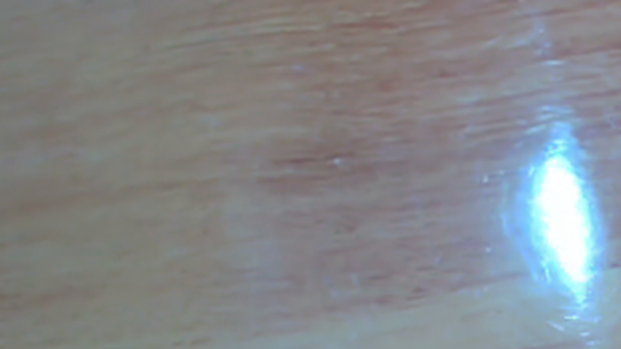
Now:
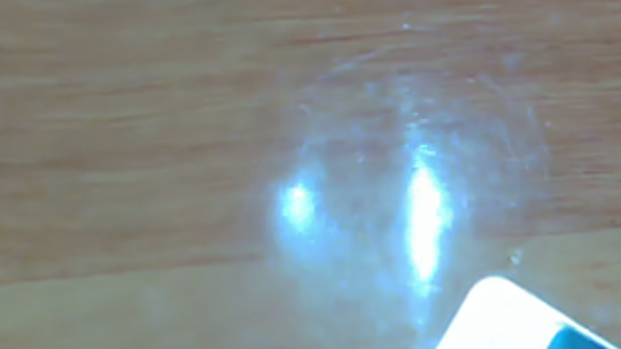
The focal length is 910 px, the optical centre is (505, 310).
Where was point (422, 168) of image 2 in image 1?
out of view
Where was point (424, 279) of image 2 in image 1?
out of view
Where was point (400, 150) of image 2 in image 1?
out of view
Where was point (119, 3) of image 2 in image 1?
out of view
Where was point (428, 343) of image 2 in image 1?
out of view
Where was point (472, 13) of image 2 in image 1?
out of view
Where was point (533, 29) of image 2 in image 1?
out of view
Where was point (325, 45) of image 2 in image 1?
out of view
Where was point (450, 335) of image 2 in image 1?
out of view
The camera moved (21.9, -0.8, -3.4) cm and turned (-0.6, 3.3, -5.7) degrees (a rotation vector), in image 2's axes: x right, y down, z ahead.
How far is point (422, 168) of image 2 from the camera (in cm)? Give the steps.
Match in image 1: out of view, so can't triangulate
Estimated depth ≈ 27.8 cm
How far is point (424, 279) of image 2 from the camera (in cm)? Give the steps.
Match in image 1: out of view, so can't triangulate
Estimated depth ≈ 27.7 cm
